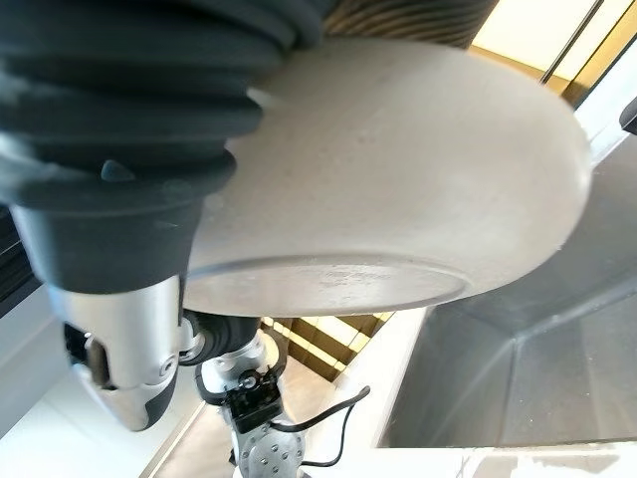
closest between the spot at pixel (387, 21) and the spot at pixel (19, 40):
spot at pixel (19, 40)
camera range to the spot at pixel (132, 324) (metres):
0.09
the spot at pixel (408, 27) depth (metres):
0.09
the spot at pixel (472, 147) distance from viewpoint (metres):
0.10
estimated depth of the spot at pixel (414, 132) (metres):
0.09
range to the spot at pixel (90, 280) (metres):
0.08
spatial distance the spot at pixel (90, 280) to the spot at pixel (387, 21) (metres):
0.11
